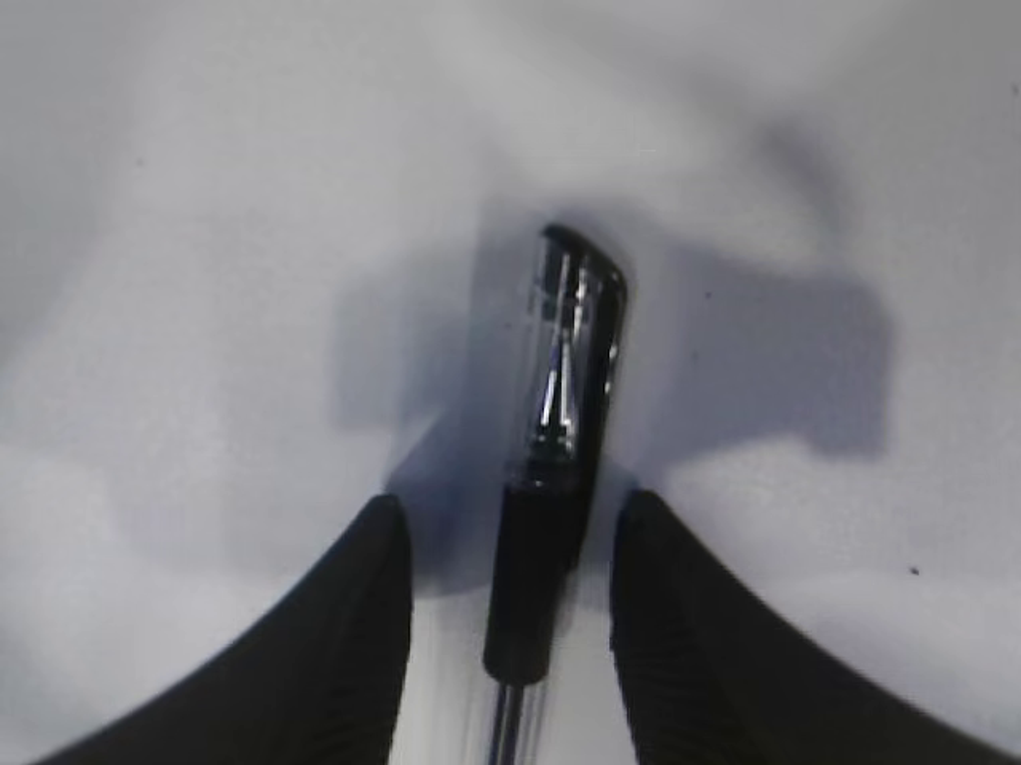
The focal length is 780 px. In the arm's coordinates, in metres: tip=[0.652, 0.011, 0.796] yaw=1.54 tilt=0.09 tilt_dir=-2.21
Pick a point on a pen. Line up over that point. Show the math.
Pen: pixel (559, 432)
Going straight down, the gripper lands at: (505, 516)
Error right in the picture ~ 0.007 m
Error up in the picture ~ 0.017 m
Picture right, in the arm's axes = (cos(yaw), sin(yaw)) = (cos(1.54), sin(1.54)) = (0.031, 1.000)
Picture up, in the arm's axes = (-sin(yaw), cos(yaw)) = (-1.000, 0.031)
Move = error right * picture right + error up * picture up = 0.007 * (0.031, 1.000) + 0.017 * (-1.000, 0.031) = (-0.017, 0.008) m
New position = tip + move = (0.652, 0.011) + (-0.017, 0.008) = (0.635, 0.019) m
Distance to move = sqrt((-0.017)**2 + 0.008**2) = 0.019 m
Lined up before the move (within 0.02 m)? 0.019 < 0.02, so yes
